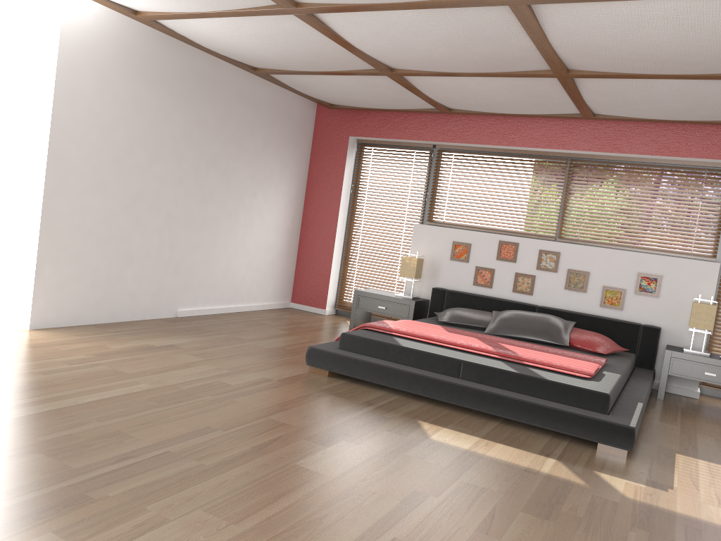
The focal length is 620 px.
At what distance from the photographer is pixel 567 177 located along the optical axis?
6273mm

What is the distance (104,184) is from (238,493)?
3.37 m

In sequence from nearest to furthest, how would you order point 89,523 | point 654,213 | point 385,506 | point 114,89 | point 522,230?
point 89,523 → point 385,506 → point 114,89 → point 654,213 → point 522,230

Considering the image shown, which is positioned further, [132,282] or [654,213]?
[654,213]

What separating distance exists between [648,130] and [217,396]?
15.0 ft

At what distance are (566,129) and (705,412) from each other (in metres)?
2.85

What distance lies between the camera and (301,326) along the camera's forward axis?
6349 mm

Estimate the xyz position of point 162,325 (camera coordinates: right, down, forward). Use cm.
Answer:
(-171, 48, 540)

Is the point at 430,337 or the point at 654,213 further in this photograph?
the point at 654,213

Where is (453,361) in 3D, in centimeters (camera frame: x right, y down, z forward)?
(61, 60, 412)

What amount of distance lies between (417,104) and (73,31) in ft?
10.3

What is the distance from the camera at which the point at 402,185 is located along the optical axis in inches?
280

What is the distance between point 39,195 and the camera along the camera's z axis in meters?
4.53

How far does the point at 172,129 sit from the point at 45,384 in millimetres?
2814

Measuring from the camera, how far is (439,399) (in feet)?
13.1

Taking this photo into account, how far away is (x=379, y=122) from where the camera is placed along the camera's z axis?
23.1 feet

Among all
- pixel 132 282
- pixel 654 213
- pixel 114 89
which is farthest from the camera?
pixel 654 213

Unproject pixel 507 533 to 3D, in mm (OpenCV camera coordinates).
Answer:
(560, 1003, 2382)

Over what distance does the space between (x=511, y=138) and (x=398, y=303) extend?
2.03 meters

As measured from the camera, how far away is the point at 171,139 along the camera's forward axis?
18.1 feet

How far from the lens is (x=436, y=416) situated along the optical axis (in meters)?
3.81

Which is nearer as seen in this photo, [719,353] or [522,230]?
[719,353]

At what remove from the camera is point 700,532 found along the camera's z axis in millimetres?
2636
